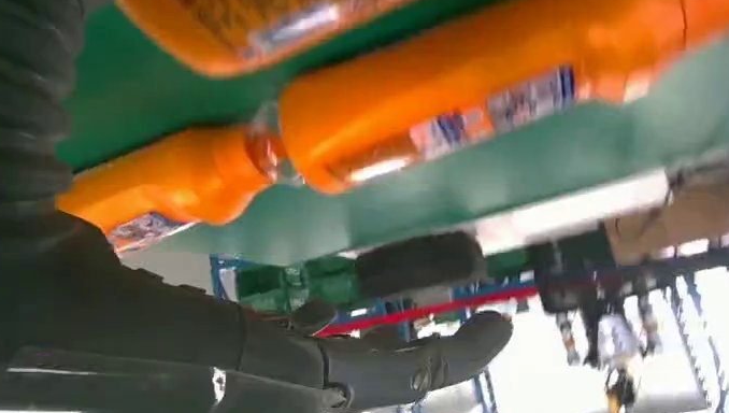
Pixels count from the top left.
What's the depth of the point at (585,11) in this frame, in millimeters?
About 243 millimeters
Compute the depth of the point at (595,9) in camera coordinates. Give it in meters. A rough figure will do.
About 0.24 meters
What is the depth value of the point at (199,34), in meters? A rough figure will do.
About 0.17 meters
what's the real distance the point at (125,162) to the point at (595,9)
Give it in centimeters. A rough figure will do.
About 32 centimeters
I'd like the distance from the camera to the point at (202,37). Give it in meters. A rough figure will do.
About 0.17 meters
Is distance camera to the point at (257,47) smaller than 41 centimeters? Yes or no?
Yes
